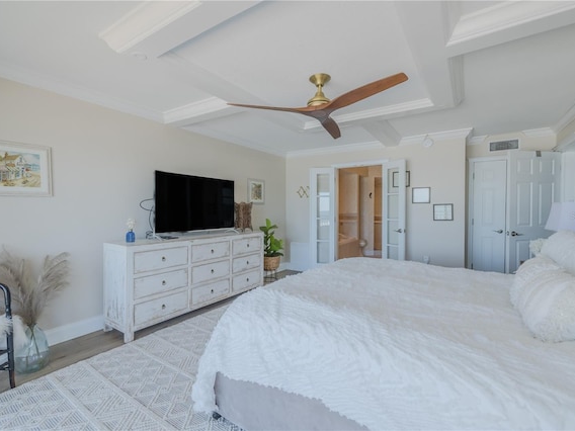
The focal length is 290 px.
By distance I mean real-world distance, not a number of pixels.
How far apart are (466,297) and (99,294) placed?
132 inches

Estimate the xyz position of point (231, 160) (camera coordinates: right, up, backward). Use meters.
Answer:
(-0.92, 0.90, -4.64)

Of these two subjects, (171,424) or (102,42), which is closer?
(171,424)

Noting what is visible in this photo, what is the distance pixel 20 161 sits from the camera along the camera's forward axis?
2455 millimetres

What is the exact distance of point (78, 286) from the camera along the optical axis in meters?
2.85

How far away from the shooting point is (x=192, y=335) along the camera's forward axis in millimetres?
2817

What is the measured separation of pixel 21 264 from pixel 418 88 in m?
3.89

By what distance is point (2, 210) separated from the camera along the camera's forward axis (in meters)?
2.37

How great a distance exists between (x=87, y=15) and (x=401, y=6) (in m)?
1.84

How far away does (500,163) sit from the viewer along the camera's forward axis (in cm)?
443

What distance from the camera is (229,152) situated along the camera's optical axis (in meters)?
4.60

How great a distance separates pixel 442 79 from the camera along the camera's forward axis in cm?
237

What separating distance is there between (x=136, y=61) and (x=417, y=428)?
286cm

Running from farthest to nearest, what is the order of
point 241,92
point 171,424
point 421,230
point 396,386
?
point 421,230 → point 241,92 → point 171,424 → point 396,386

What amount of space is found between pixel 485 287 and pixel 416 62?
1692 millimetres

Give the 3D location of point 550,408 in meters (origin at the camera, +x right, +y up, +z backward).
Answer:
(0.79, -0.58, -0.88)

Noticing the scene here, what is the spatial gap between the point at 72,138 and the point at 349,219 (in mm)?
5481

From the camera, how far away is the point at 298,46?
200 cm

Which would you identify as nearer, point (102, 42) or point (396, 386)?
point (396, 386)

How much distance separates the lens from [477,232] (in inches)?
181

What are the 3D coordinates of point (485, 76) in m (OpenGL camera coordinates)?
(1.72, 1.22, -2.52)

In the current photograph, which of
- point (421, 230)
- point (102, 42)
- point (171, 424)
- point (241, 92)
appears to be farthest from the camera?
point (421, 230)
